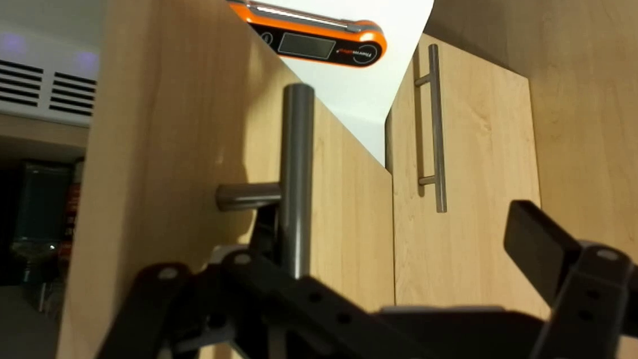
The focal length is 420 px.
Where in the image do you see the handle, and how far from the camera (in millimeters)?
(297,152), 145 millimeters

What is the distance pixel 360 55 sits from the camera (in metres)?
0.367

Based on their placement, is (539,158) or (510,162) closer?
(510,162)

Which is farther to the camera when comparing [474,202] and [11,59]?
[474,202]

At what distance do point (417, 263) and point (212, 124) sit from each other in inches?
14.99

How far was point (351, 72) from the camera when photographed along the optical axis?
1.352ft

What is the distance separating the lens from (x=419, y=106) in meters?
0.523

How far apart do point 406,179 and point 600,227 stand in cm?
30.1

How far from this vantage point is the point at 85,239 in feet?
0.365

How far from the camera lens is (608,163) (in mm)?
573

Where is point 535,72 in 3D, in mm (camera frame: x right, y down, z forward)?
(355, -176, 679)

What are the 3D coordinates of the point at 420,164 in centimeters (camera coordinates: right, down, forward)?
(12.3, -1.8, 50.6)

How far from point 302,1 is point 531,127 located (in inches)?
19.22

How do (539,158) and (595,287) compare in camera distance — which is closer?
(595,287)

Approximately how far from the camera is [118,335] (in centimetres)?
8.6

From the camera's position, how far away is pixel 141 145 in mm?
115

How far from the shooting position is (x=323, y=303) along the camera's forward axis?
0.293ft

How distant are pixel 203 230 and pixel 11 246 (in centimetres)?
30.0
